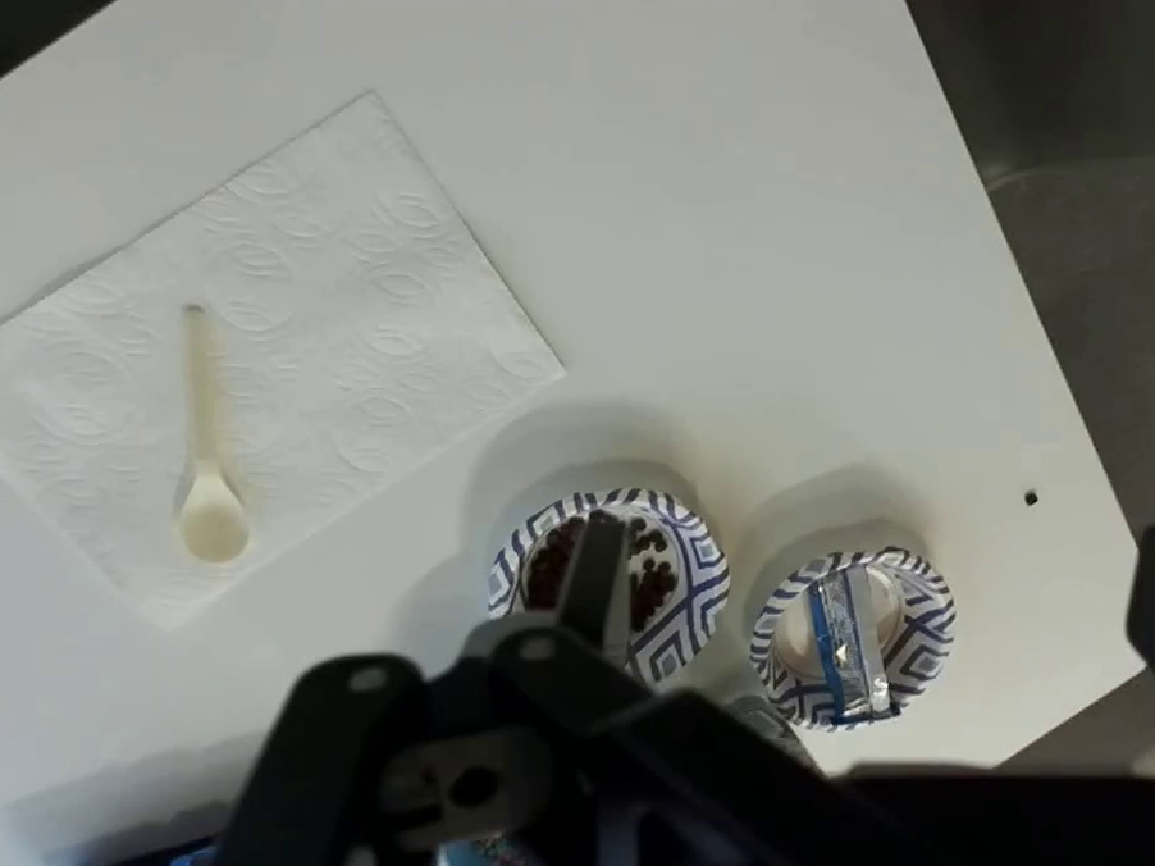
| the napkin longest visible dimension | 11.1 inches. |
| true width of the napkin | 7.1 inches. |
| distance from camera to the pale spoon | 21.2 inches. |
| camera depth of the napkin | 20.6 inches. |
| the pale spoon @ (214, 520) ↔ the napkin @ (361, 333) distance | 5.5 inches. |
